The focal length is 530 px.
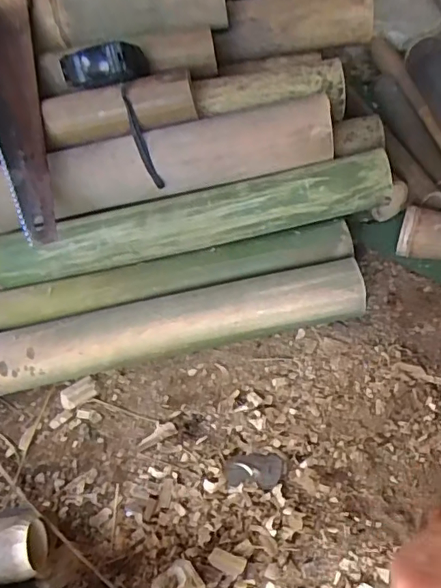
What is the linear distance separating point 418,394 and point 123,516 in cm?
38.2

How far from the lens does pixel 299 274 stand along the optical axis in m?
0.70

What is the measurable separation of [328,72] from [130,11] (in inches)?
10.53

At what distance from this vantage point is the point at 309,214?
710mm

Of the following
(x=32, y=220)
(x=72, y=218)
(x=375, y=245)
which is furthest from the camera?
(x=375, y=245)

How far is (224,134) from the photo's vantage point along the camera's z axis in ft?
2.27

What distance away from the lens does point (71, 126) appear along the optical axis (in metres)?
0.70

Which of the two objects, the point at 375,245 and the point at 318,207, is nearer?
the point at 318,207

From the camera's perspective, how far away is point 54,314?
0.72 m

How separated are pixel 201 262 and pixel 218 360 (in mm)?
133

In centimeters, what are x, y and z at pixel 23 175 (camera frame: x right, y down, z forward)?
(-22.7, -13.2, 66.7)

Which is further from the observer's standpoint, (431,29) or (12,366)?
(431,29)

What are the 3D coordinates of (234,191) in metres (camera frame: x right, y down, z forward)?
(0.020, -0.126, 0.704)

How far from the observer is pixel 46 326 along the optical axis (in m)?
0.69

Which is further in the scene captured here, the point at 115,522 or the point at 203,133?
the point at 203,133

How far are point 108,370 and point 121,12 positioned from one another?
0.47m

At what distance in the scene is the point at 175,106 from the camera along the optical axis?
0.69 m

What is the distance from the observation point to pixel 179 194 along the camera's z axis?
0.72 meters

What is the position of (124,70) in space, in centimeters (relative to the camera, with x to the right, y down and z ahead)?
(-10.6, -24.7, 66.3)

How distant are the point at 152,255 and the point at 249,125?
0.668ft

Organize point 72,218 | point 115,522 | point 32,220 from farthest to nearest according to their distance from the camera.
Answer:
point 72,218
point 32,220
point 115,522

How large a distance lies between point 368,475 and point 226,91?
0.52m

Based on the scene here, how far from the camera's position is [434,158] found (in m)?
0.89
